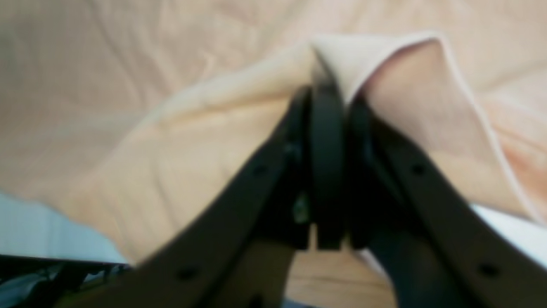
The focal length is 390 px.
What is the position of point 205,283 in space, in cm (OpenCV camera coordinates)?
(-0.9, 1.9, 6.0)

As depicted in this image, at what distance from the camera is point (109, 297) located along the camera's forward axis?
6.0 cm

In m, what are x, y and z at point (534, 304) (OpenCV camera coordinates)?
(0.035, 0.021, 0.048)

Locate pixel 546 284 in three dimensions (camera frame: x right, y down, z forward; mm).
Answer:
(40, 19, 51)

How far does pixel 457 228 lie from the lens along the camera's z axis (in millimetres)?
63

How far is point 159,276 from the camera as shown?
63 mm

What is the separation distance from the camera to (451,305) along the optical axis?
0.191 ft

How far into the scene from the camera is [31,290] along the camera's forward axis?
0.93 m

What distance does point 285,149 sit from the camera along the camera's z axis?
0.09m

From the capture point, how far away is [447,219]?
65mm

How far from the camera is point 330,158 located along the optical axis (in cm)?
9.0

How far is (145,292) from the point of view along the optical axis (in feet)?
0.20
